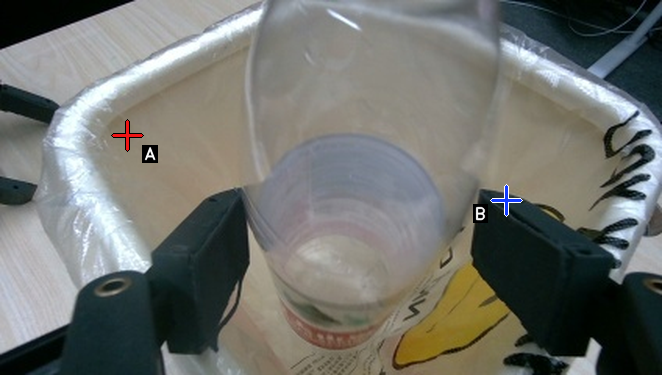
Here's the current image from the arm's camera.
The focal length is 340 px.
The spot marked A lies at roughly 5.1 inches from the camera.
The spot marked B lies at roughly 3.5 inches from the camera.
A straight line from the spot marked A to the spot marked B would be 5.2 inches long.
